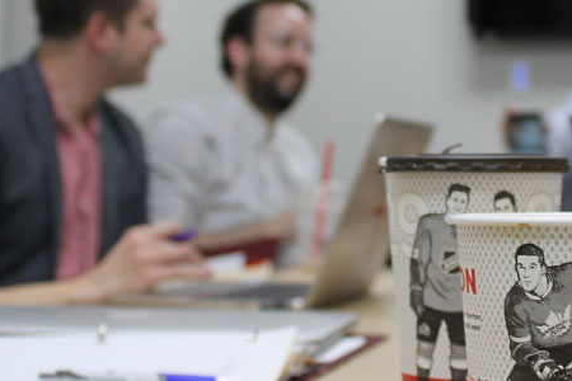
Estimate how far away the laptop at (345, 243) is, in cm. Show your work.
Opposite edges: (158, 306), (424, 123)
Actual span ≈ 31.9 cm
Span in pixels = sqrt((424 - 158)^2 + (306 - 123)^2) = 323 px
Focal length ≈ 1020 px
Depth = focal length * actual span / span in pixels = 1020 * 31.9 / 323 = 100.7 cm
